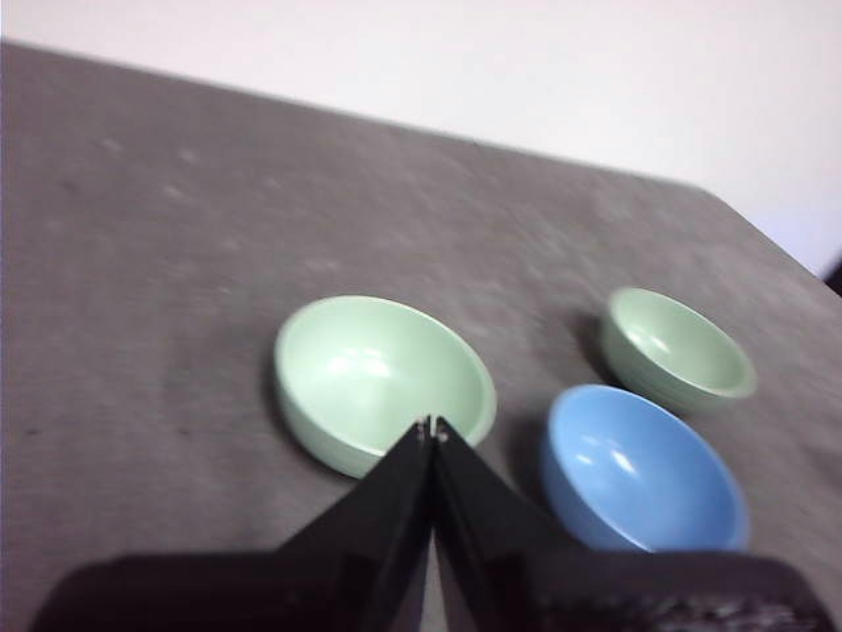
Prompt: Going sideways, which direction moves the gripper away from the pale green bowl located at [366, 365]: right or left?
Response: Right.

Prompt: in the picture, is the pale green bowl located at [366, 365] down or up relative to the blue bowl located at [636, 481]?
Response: Up.

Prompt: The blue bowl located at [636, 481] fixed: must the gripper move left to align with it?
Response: No.

